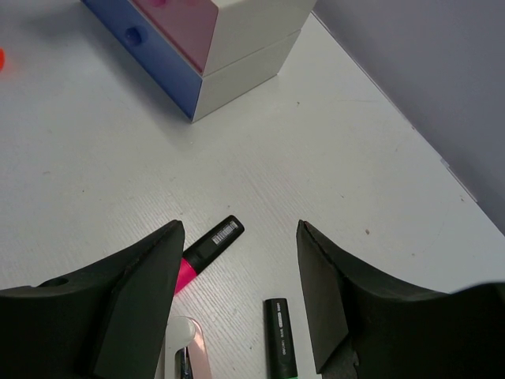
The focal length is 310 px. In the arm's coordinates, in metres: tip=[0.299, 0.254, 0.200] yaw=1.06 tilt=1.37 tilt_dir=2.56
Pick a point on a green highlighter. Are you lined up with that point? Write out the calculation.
Green highlighter: at (281, 358)
Spot straight below the gripper: (188, 290)
Gap right in the picture ≈ 0.092 m
Gap up in the picture ≈ -0.061 m
Picture right, in the arm's axes = (cos(yaw), sin(yaw)) = (cos(1.06), sin(1.06)) = (0.489, 0.872)
Picture up, in the arm's axes = (-sin(yaw), cos(yaw)) = (-0.872, 0.489)
Move = gap right × picture right + gap up × picture up = 0.092 × (0.489, 0.872) + (-0.061) × (-0.872, 0.489) = (0.098, 0.050) m
Goal = tip + move = (0.299, 0.254) + (0.098, 0.050) = (0.397, 0.304) m
Length of the move = √(0.098² + 0.050²) = 0.110 m
Lined up (within 0.02 m)? 0.110 ≥ 0.02, so no
